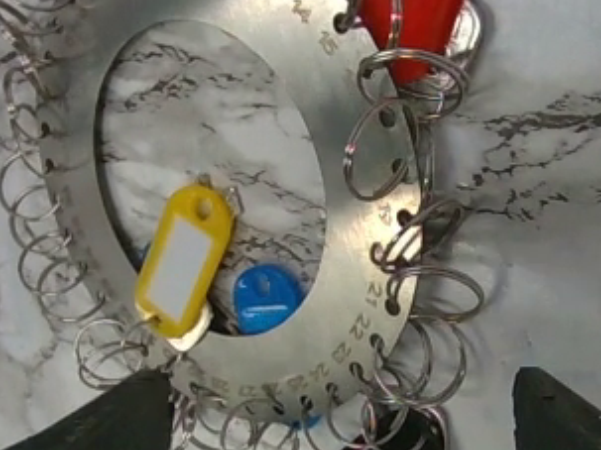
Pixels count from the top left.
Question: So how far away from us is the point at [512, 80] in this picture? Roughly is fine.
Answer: approx. 6 inches

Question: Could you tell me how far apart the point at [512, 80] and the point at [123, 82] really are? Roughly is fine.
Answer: approx. 5 inches

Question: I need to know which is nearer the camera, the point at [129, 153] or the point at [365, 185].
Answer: the point at [365, 185]

